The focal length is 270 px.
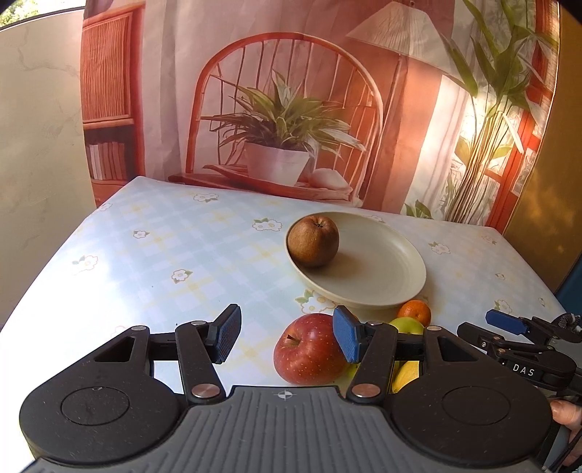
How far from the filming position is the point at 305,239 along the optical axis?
31.4cm

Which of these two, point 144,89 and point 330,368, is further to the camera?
point 144,89

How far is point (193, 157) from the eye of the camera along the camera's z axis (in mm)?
580

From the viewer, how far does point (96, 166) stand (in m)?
0.571

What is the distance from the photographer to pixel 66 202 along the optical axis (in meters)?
0.701

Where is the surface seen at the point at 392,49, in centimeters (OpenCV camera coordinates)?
(21.4, -39.2, 40.5)

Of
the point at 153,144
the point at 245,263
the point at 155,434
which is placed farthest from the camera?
the point at 153,144

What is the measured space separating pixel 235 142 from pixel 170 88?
0.641ft

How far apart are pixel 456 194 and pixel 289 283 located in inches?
21.50

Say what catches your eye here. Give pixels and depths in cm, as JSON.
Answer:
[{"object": "red apple", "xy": [309, 349], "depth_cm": 18.9}, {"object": "plate", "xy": [400, 287], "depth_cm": 32.4}]

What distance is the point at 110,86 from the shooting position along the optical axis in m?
0.450

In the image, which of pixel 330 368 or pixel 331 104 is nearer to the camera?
pixel 330 368

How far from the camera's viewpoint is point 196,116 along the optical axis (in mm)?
517

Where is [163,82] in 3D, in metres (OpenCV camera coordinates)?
(-0.260, -0.349, 0.462)

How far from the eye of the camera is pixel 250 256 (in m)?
0.354

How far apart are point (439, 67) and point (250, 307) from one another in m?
0.588

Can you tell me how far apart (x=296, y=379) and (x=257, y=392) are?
0.147 metres

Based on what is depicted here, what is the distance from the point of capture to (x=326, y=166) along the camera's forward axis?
57.0cm
